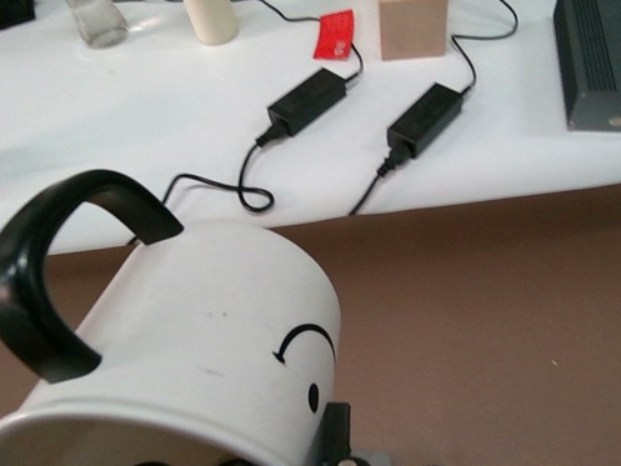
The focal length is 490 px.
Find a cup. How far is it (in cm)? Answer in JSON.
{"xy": [198, 364], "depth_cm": 12.2}
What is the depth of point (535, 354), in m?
0.45
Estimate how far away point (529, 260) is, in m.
0.50
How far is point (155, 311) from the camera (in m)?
0.13
